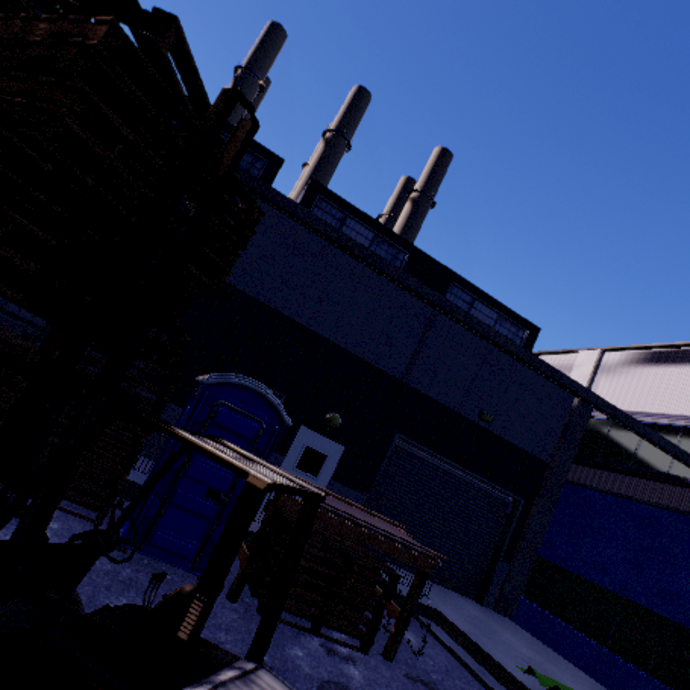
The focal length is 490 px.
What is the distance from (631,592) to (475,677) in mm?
6544

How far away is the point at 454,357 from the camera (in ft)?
49.9

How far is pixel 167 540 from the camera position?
683cm

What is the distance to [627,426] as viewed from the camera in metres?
9.45

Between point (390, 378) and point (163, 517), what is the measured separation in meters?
8.67

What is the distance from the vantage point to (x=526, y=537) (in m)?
15.5

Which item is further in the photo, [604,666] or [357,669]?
[604,666]

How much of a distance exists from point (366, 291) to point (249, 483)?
40.4 ft

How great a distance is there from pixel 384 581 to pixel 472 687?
2772 mm

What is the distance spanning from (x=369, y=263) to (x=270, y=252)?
6.31 meters

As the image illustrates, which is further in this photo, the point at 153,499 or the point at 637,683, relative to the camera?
the point at 637,683

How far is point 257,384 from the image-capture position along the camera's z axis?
7419mm

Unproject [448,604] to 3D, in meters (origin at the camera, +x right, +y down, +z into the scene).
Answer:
(2.65, 6.75, 12.48)

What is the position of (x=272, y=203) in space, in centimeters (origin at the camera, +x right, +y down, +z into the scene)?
(-111, -210, 729)

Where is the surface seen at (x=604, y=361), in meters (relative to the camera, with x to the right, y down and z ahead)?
(9.21, 0.63, 17.76)

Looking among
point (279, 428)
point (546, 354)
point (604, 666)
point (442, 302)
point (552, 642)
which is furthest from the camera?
point (546, 354)

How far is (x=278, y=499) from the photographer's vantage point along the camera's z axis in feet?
23.2

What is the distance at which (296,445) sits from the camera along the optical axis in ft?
44.0

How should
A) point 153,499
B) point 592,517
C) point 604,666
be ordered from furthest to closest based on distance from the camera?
point 592,517 → point 604,666 → point 153,499

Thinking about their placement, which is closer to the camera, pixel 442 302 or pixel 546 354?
pixel 442 302

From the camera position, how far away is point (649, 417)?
15077 millimetres

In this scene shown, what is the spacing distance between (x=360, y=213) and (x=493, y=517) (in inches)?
447

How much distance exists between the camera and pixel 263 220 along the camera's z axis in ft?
43.9
